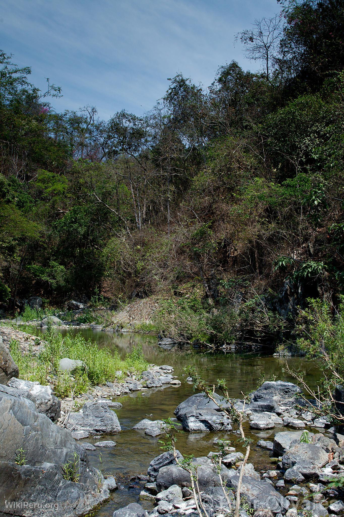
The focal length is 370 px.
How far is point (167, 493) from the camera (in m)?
3.69
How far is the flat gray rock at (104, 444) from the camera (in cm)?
516.0
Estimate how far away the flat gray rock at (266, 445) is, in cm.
510.5
